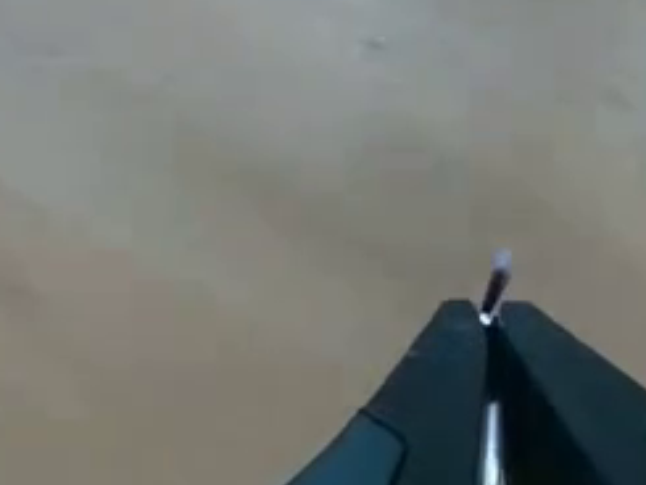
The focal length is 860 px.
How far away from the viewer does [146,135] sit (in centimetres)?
12.4

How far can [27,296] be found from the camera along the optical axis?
5.26 inches

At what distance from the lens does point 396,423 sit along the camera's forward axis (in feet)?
0.240

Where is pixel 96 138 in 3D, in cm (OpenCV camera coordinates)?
(-3.2, -1.5, 12.5)

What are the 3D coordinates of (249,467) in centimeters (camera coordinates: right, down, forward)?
(-1.1, 3.4, 13.3)

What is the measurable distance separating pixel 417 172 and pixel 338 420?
0.127ft

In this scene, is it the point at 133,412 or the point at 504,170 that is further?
the point at 133,412

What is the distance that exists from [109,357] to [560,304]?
0.067 meters

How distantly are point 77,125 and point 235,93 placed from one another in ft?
0.078

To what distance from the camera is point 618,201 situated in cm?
11.2

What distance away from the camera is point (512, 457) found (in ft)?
0.302

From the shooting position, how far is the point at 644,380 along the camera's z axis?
0.385ft

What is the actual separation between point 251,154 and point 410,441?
6.1 cm

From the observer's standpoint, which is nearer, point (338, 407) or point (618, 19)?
point (618, 19)

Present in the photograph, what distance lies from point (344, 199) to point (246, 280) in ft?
0.062

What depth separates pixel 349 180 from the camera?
4.69 inches

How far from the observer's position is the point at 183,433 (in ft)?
0.439

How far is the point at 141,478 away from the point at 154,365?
0.062 feet

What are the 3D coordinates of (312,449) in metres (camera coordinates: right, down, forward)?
(-0.001, 0.031, 0.130)

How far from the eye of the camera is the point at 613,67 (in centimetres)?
10.8
